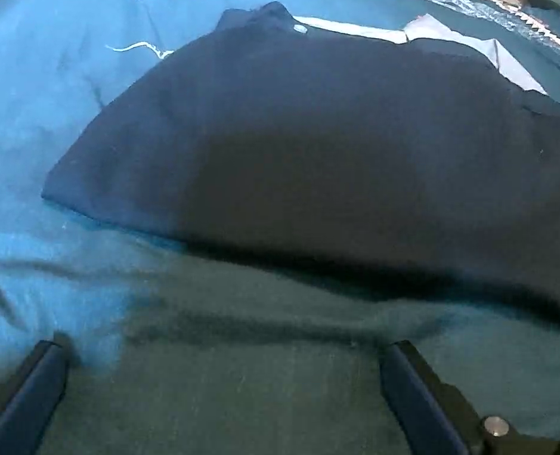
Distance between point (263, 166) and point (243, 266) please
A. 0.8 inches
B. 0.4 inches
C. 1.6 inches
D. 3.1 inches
C
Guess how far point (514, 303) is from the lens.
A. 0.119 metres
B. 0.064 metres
A
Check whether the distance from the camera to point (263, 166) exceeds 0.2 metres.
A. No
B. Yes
A
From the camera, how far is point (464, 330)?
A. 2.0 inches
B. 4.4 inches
B
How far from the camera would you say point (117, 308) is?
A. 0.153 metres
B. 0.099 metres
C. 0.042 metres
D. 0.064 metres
B
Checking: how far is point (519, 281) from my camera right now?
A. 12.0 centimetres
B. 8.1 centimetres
A
